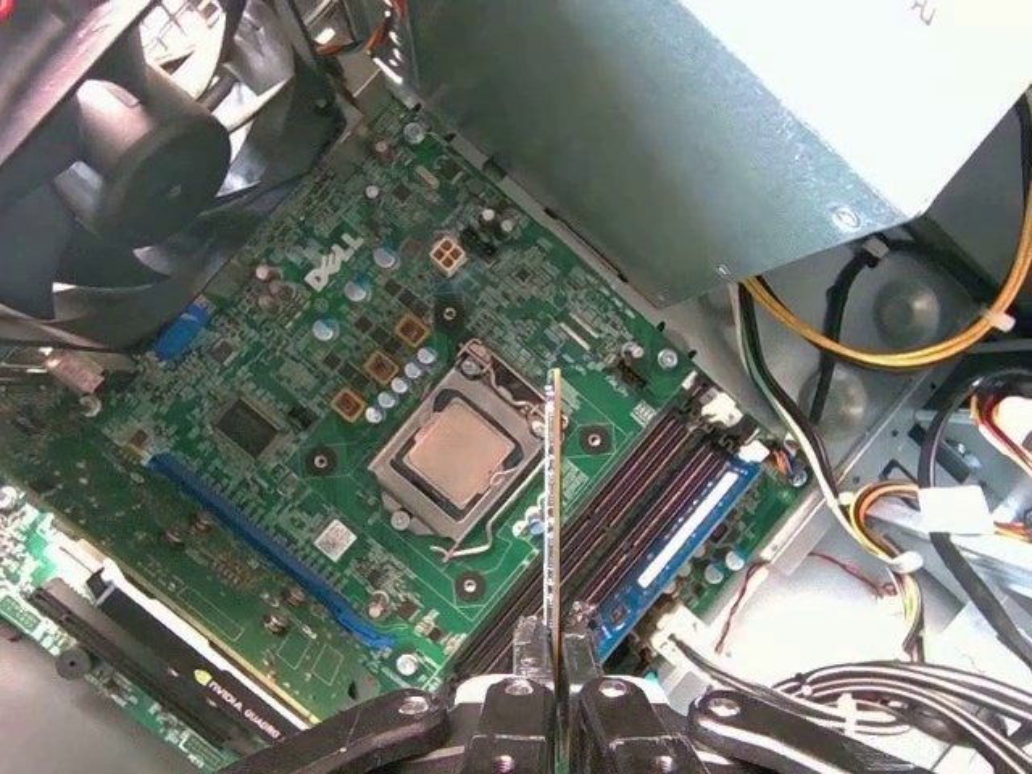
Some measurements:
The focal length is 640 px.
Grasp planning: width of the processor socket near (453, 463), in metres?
Probably around 0.067 metres.
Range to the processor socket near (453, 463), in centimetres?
Roughly 24.4 centimetres.
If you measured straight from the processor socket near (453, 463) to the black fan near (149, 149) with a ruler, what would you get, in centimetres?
Straight line: 14.7 centimetres.
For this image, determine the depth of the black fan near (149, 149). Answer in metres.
Approximately 0.129 metres.
